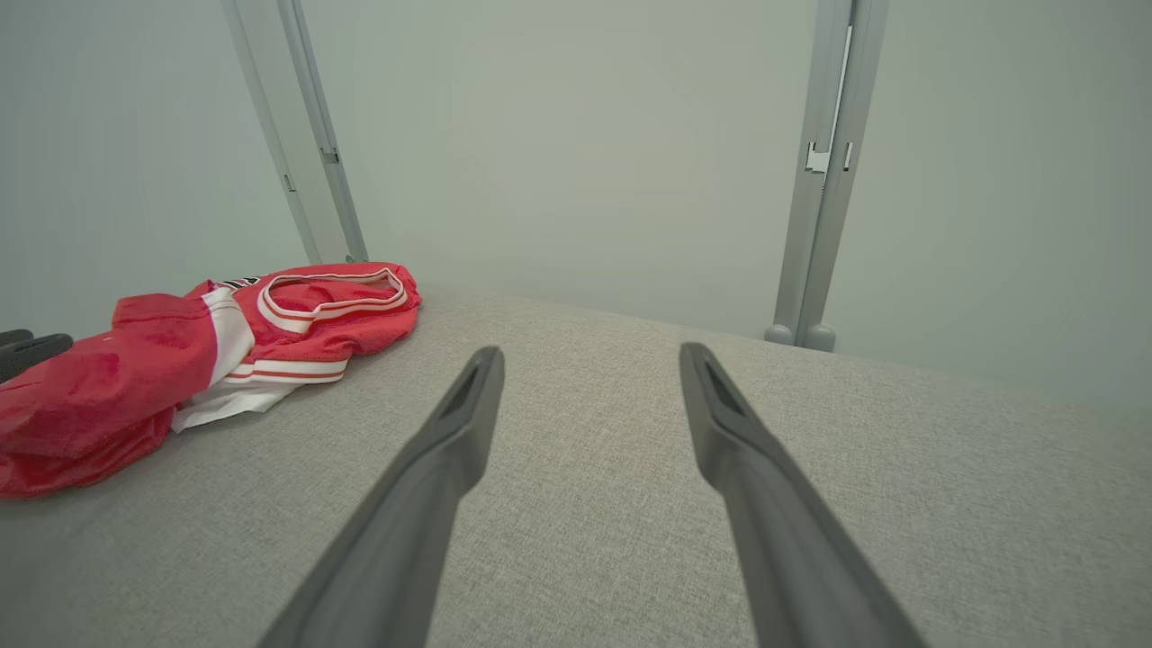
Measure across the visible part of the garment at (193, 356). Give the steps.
True span ≈ 9.6 cm
Opposite edges: (167, 294), (220, 418)
Span in pixels = √((220 - 167)² + (418 - 294)²) = 135 px
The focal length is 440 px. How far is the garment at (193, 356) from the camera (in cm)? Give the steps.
Distance = focal length × true span / span in pixels = 440 × 9.6 / 135 = 31.3 cm
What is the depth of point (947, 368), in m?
0.573
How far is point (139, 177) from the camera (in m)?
0.666
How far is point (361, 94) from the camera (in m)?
0.838
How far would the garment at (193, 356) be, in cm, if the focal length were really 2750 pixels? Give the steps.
Distance = focal length × true span / span in pixels = 2750 × 9.6 / 135 = 195.6 cm
